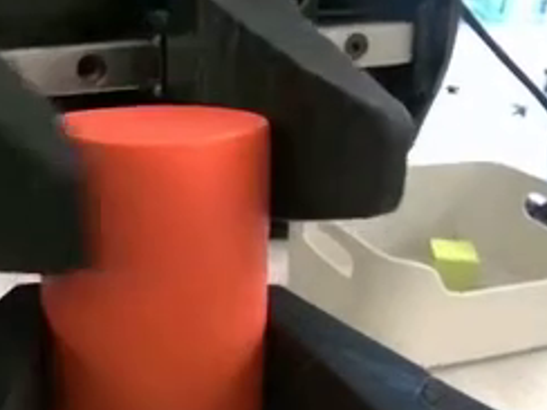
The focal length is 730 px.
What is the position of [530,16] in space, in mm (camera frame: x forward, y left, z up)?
(4549, -1403, 1064)

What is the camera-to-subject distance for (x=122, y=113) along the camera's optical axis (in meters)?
0.10

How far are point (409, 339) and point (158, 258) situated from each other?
39.5cm

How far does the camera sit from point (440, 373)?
0.48 m

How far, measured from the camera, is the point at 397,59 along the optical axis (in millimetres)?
173

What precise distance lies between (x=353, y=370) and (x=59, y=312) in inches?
1.36

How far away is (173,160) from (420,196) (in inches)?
20.81

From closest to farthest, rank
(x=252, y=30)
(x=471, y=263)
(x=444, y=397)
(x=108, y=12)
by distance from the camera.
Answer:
1. (x=444, y=397)
2. (x=252, y=30)
3. (x=108, y=12)
4. (x=471, y=263)

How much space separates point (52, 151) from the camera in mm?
68

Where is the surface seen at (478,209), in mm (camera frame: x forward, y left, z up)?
(616, -153, -3)

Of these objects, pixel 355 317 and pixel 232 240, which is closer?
pixel 232 240

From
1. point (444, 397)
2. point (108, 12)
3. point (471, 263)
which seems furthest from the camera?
point (471, 263)

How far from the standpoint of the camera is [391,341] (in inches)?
18.16

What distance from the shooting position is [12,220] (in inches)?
2.85

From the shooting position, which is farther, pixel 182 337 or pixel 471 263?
pixel 471 263

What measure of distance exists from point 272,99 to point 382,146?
0.02m

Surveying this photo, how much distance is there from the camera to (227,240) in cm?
8.7

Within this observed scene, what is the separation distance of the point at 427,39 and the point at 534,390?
0.36 meters

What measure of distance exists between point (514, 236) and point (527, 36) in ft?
13.82

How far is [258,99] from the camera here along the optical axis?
0.338 feet

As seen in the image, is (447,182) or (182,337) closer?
(182,337)

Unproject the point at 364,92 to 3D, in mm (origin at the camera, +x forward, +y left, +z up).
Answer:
(89, -10, 13)

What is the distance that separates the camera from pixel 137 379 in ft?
0.28
